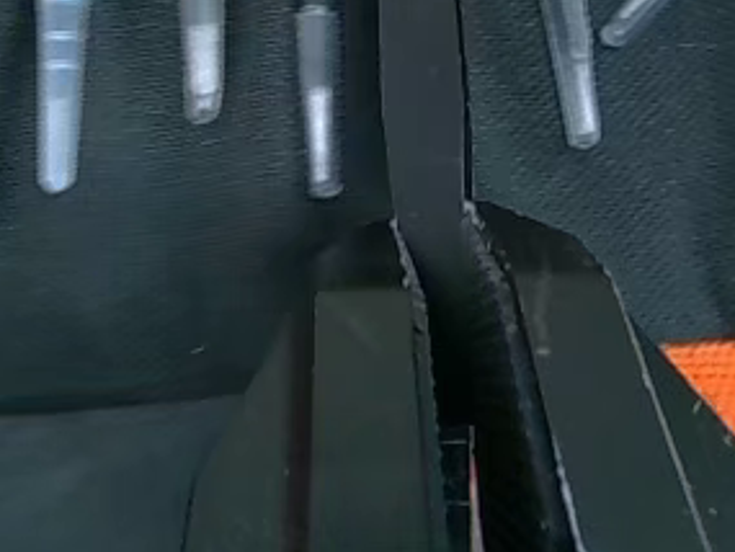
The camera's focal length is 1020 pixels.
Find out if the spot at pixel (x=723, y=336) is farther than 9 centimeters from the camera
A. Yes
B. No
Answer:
A
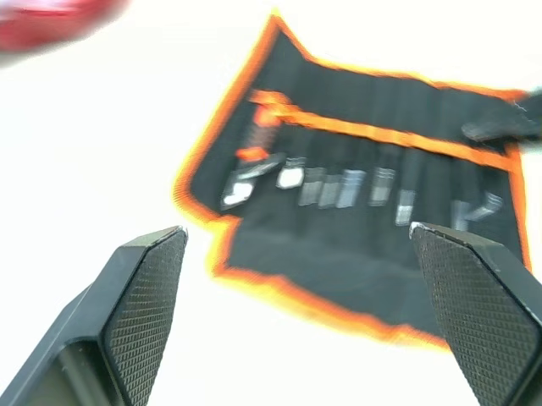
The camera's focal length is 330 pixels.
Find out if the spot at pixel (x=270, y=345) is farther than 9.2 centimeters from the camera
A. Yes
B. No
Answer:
A
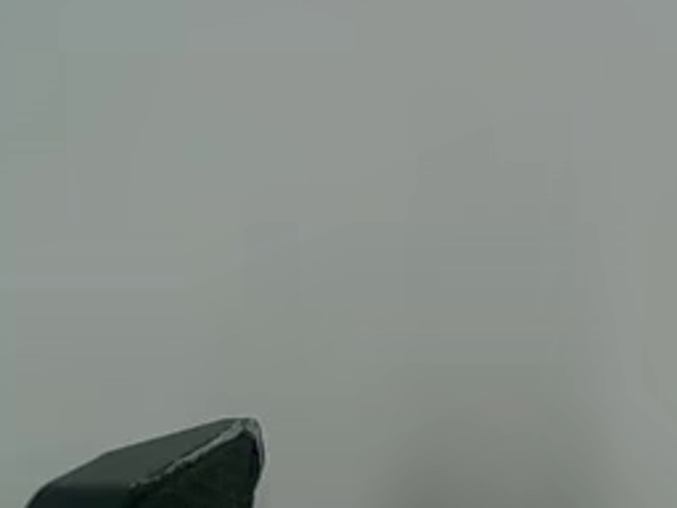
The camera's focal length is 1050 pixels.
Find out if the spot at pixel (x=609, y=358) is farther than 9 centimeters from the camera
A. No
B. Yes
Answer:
B
